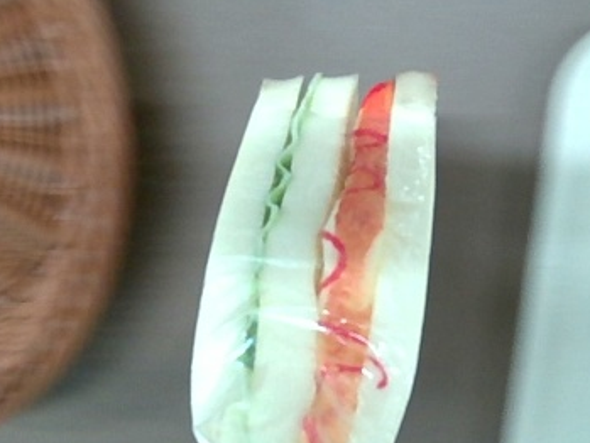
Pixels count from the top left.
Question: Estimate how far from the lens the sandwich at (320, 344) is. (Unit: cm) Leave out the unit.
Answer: 14.1

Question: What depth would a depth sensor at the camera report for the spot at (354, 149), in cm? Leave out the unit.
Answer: 16.5

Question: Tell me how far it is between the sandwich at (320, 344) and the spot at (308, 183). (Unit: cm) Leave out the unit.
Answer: 4.1

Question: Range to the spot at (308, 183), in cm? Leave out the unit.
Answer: 16.0

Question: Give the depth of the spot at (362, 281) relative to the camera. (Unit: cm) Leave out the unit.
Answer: 14.6

